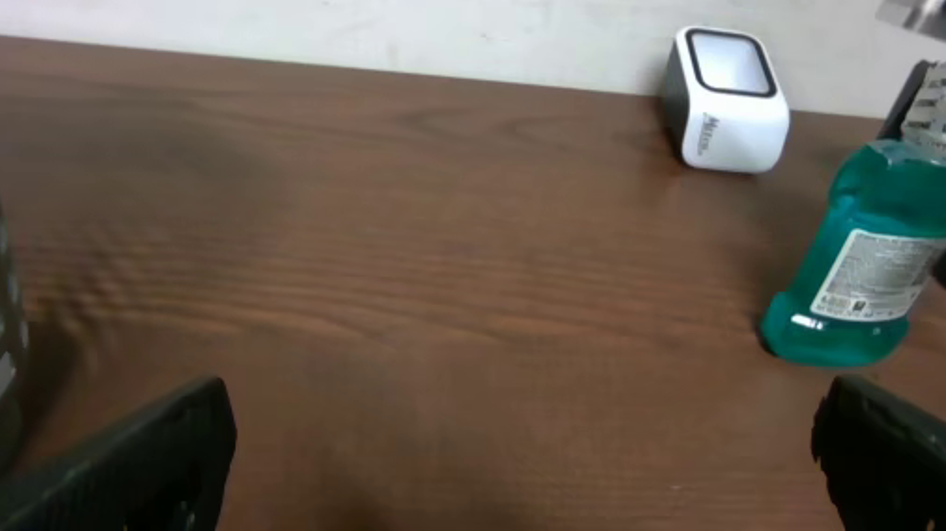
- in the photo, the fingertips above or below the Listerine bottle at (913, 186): below
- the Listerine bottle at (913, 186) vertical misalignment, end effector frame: down 0.047 m
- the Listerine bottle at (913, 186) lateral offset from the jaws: right 0.183 m
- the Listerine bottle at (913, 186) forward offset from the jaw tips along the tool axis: 0.183 m
